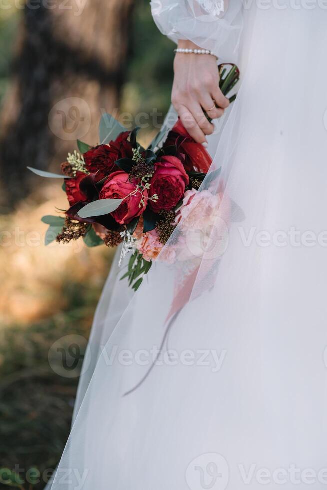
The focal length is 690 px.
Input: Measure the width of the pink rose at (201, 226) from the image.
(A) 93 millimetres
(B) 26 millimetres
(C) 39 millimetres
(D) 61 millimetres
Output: A
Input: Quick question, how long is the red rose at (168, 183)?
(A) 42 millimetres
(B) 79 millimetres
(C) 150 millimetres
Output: B
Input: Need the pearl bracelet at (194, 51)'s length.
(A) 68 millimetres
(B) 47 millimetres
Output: A
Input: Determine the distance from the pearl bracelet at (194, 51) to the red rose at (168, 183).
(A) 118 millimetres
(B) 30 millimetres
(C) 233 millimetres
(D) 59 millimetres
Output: C
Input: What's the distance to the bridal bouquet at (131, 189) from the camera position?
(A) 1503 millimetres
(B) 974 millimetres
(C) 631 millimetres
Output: B
